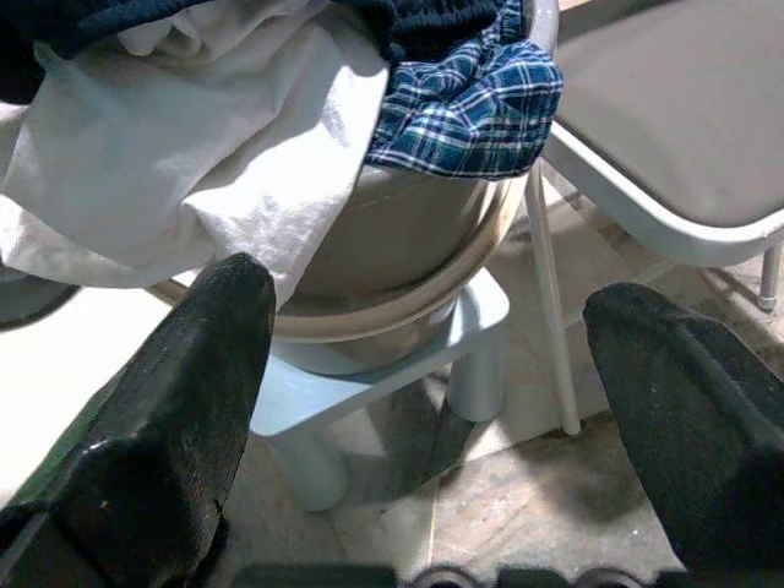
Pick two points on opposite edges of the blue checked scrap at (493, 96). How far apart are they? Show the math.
Real span ≈ 7.9 cm
Opposite edges: (395, 67), (554, 114)
Span in pixels = √((554 − 395)² + (114 − 67)²) = 166 px
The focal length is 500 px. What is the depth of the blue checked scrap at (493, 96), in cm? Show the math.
Distance from the camera = focal length × real span ÷ span in pixels = 500 × 7.9 ÷ 166 = 23.8 cm
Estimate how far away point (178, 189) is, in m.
0.191
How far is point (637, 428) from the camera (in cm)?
8.4
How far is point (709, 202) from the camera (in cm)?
41.7
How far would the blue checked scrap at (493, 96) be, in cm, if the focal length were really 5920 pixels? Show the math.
Distance from the camera = focal length × real span ÷ span in pixels = 5920 × 7.9 ÷ 166 = 281.7 cm
